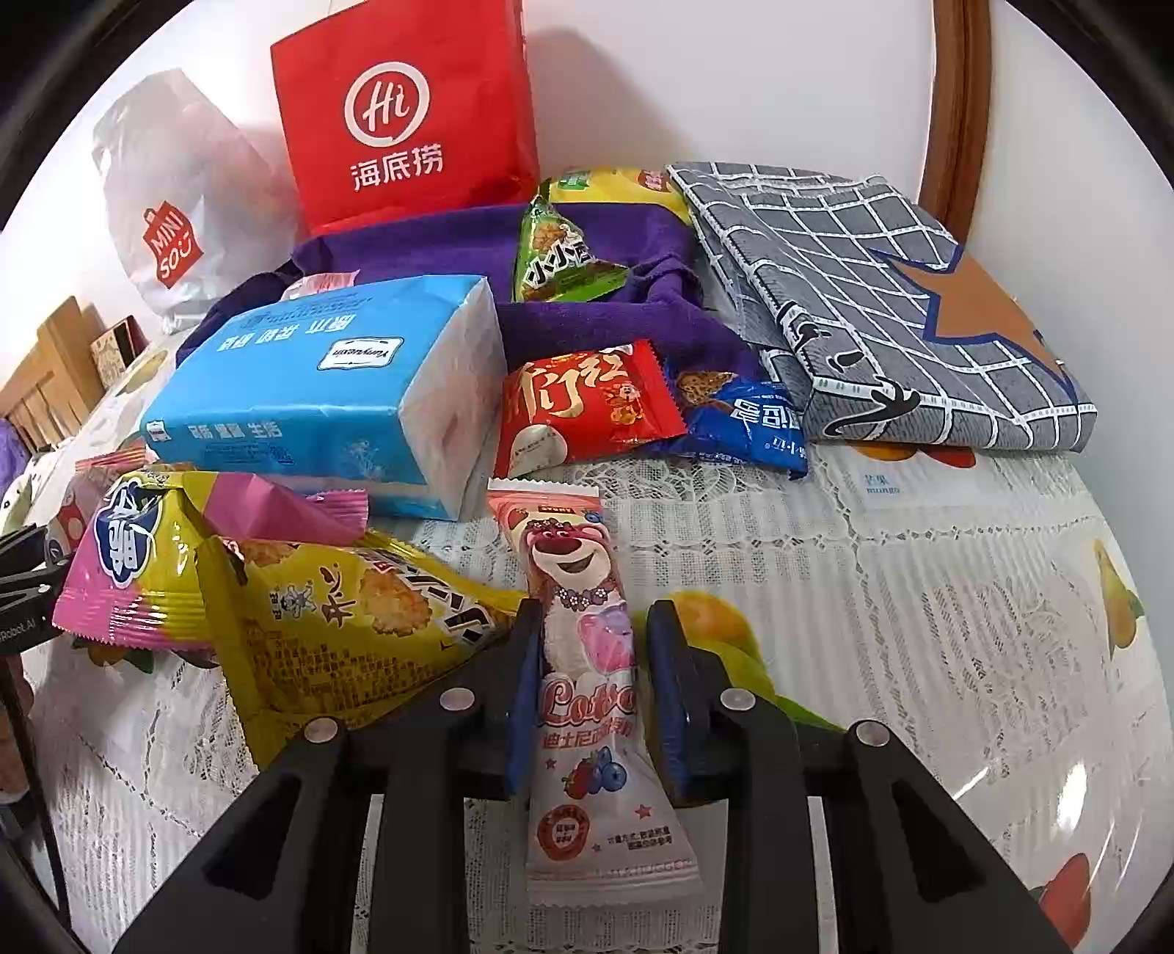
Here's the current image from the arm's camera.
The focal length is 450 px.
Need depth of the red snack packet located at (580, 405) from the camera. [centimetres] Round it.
15 centimetres

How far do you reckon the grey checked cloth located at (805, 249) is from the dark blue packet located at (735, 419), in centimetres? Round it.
21 centimetres

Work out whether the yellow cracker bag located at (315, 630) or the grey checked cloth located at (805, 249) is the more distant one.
the grey checked cloth

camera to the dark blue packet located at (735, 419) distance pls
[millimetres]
158 millimetres

